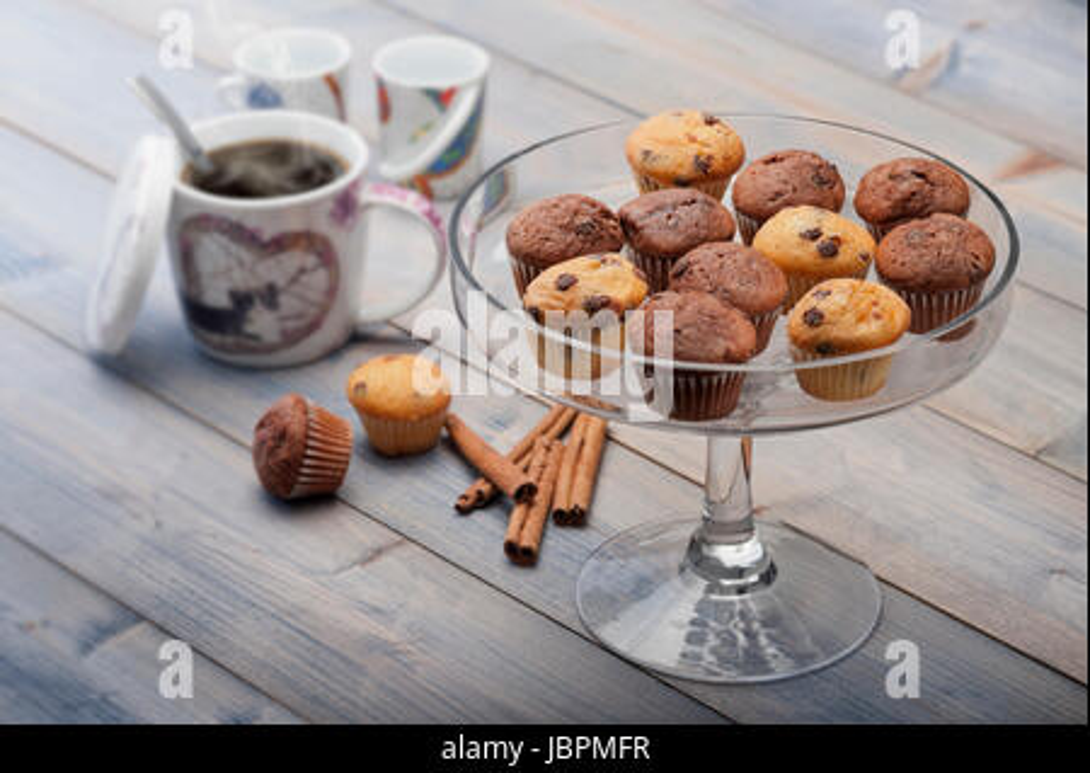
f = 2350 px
(1) Distance of the vanilla muffin seen at (582,311) from the lens? Answer in m.
Solution: 0.868
(2) Give me the width of the glass cake stand seen at (713,546), please. Answer in m.
Solution: 0.236
(3) Could you tell me the width of the chocolate chip muffin seen at (691,345)? Answer in m.
Solution: 0.047
(4) Who is nearer to the camera, the bundle of cinnamon sticks seen at (536,476) or the chocolate chip muffin seen at (691,345)?
Solution: chocolate chip muffin
(5) In the real world, how wide is the bundle of cinnamon sticks seen at (536,476)? Answer in m.
Solution: 0.070
